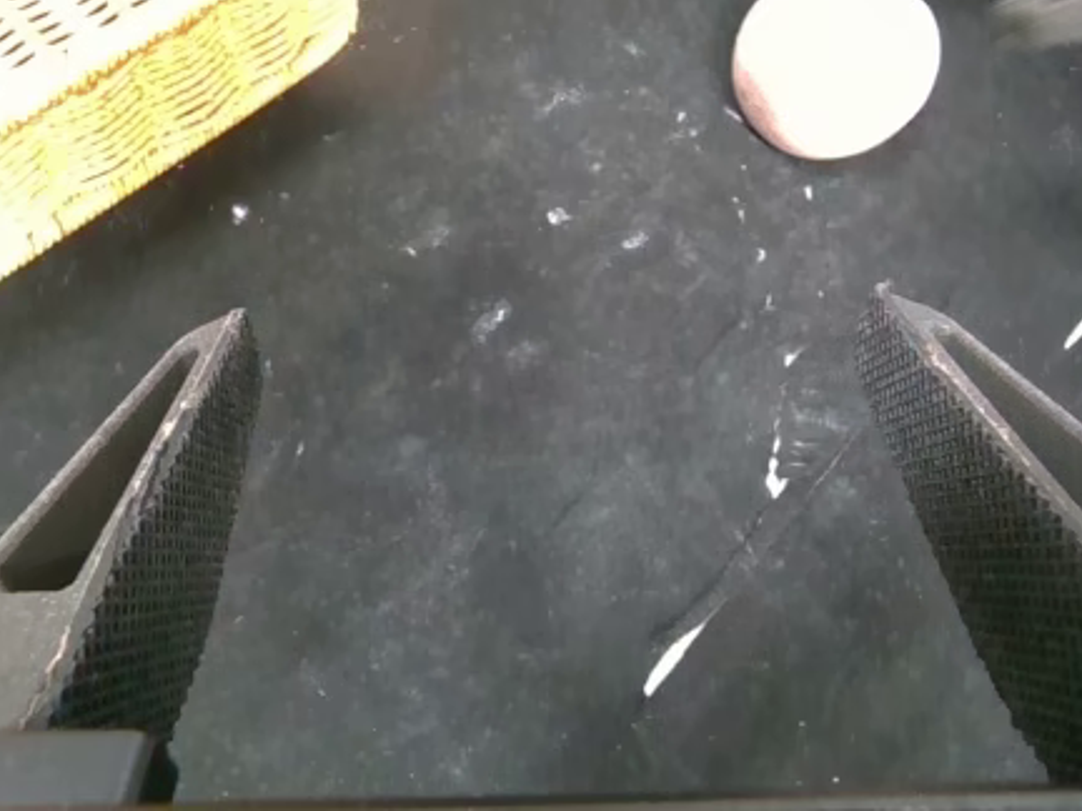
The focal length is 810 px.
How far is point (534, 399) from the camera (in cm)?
26.6
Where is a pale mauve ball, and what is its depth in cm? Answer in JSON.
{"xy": [840, 46], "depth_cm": 28.2}
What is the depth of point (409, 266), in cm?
27.0
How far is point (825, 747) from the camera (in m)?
0.253
